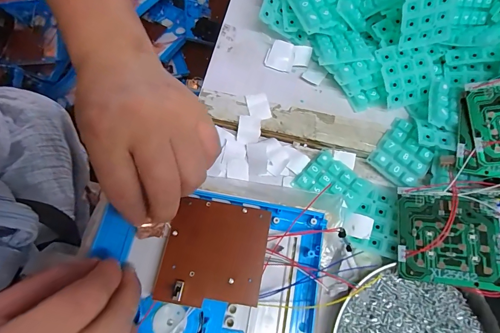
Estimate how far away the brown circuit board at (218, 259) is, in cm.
23.2
